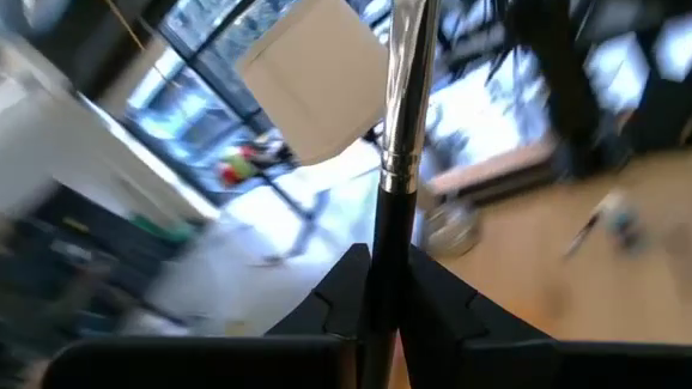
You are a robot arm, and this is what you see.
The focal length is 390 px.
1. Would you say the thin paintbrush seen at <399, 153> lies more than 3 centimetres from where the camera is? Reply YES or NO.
YES.
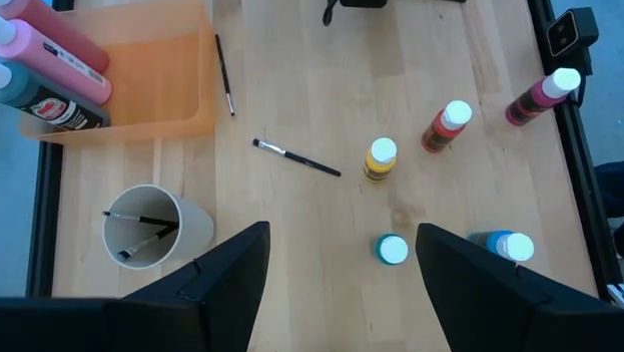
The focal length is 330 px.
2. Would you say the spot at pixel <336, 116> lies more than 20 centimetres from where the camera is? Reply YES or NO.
YES.
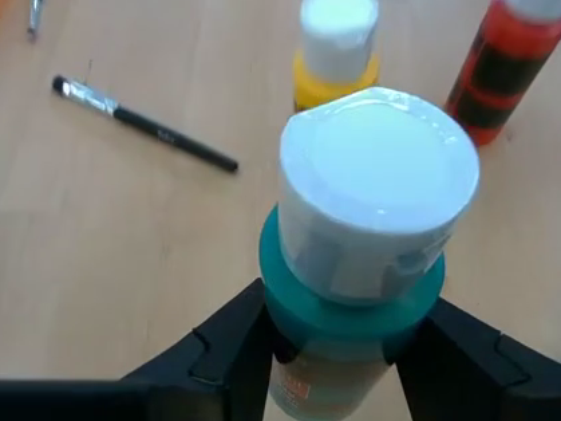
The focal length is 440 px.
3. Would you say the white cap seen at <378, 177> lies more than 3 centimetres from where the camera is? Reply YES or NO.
YES.
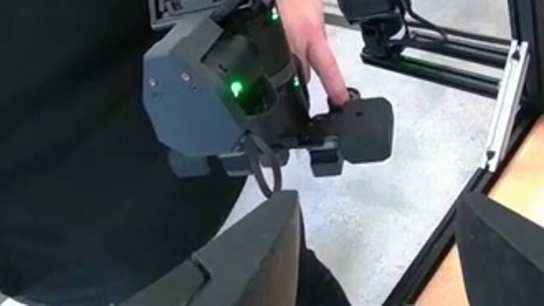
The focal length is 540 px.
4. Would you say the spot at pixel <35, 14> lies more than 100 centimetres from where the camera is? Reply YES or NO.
NO.
